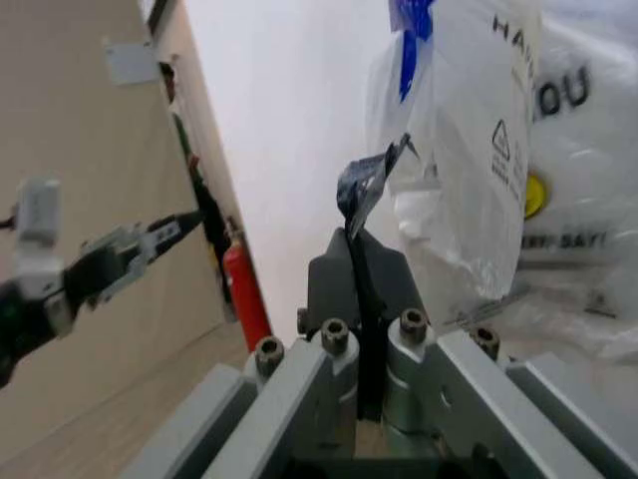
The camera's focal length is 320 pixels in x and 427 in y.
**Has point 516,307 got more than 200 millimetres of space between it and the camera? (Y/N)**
Y

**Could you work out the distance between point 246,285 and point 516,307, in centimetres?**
81.8 centimetres

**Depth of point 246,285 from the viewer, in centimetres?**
110.1 centimetres

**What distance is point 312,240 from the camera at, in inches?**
32.9 inches

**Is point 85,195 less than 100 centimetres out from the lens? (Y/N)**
N

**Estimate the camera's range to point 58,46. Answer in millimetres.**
1901 millimetres

